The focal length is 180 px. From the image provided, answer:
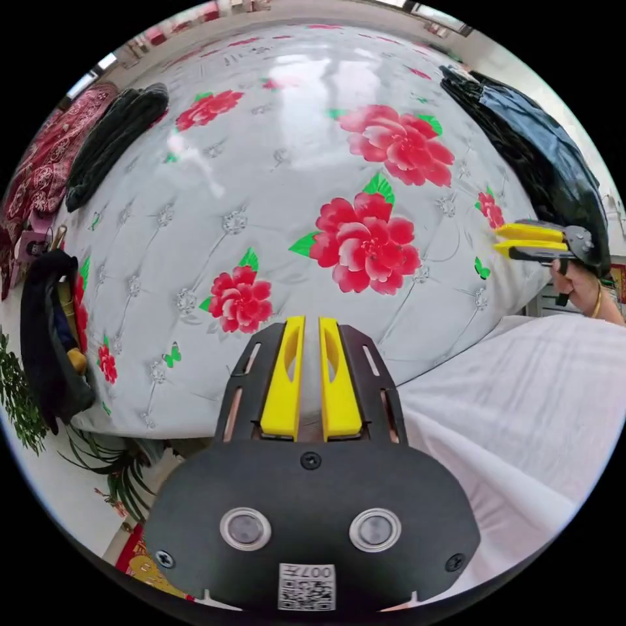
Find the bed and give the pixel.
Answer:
[274,130]

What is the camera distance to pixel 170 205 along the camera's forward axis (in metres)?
0.236

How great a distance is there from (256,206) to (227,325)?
0.187 meters

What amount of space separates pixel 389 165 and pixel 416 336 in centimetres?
29.6

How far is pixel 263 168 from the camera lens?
0.765 feet

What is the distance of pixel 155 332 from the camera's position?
0.256 m

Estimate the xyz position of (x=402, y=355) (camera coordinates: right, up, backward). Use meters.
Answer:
(0.136, -0.057, -0.268)

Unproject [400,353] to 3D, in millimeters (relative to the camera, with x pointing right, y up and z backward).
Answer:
(132, -54, -268)

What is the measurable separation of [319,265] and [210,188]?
237mm

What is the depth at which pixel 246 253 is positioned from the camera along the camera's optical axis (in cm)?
24.8

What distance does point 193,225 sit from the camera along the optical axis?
0.794ft

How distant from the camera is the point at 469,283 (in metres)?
0.262

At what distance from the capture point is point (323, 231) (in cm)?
24.7

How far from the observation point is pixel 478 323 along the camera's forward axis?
271 mm

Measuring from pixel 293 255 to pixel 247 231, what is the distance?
3.22 inches

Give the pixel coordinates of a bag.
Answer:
(49, 339)
